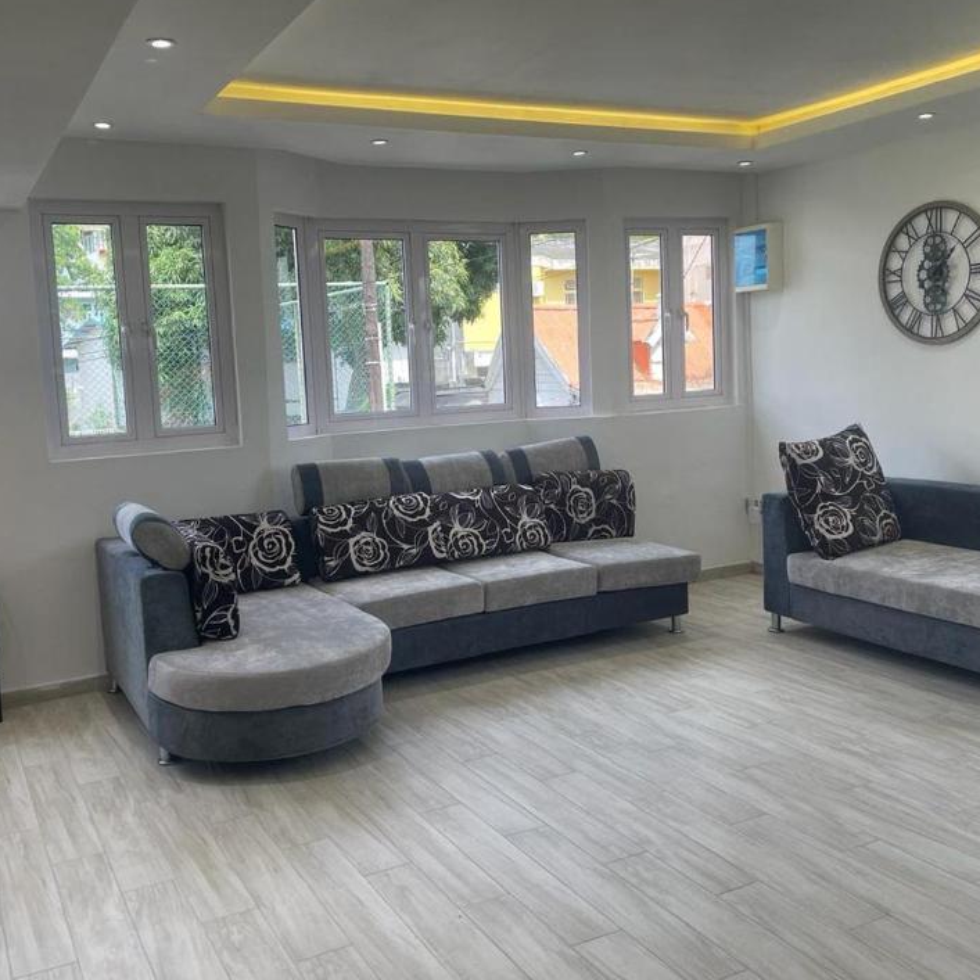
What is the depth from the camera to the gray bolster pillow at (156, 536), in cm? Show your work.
Edges: (114, 515), (190, 561)
Physical size parallel to the image plane ≈ 34.0 cm
Apparent size = √((190 − 114)² + (561 − 515)²) = 89 px
Focal length ≈ 1020 px
Distance from the camera = focal length × physical size / apparent size = 1020 × 34.0 / 89 = 389.7 cm
